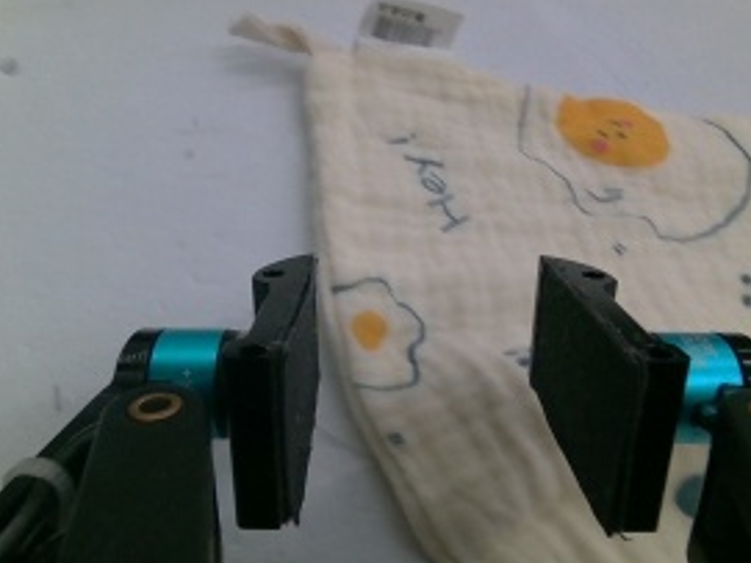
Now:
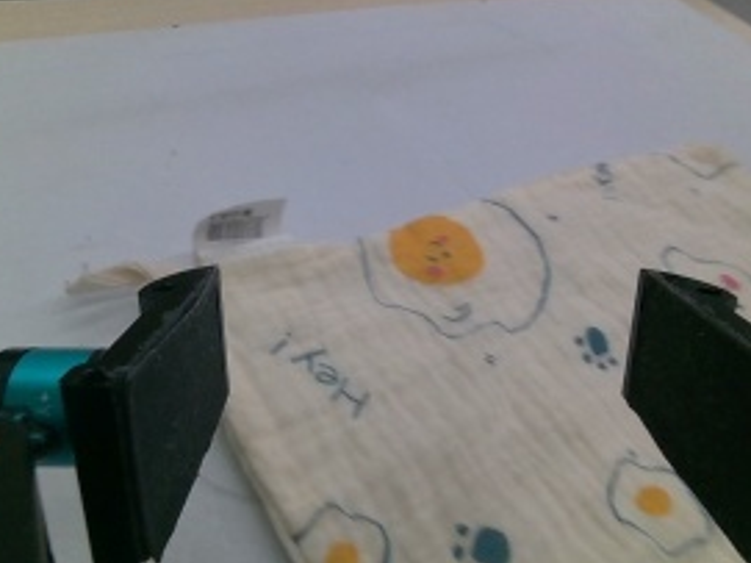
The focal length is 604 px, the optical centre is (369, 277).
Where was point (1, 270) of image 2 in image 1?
[99, 148]
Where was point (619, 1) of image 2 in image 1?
out of view
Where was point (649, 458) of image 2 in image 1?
out of view
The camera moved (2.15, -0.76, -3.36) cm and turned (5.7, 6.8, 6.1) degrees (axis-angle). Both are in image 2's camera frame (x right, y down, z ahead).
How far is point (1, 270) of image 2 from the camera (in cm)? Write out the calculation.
Match in image 1: (99, 148)
Lens distortion: small
Without the rotation = (99, 148) rotated by (-5.7, -6.8, -6.1) degrees = (3, 238)
Parallax in y = 238 - 270 = -32 px
Pixels from centre = 238 - 277 = -39 px
Depth = (focal length × move down - pixels from centre × move ahead) / parallax = (604 × (-0.76) - (-39) × (-3.36)) / (-32) = (-459.04 - 131.04) / (-32) = -590.08 / (-32) = 18.4 cm
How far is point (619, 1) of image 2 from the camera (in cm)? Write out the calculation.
Match in image 1: out of view, so can't triangulate
Depth by eye ≈ 43.7 cm
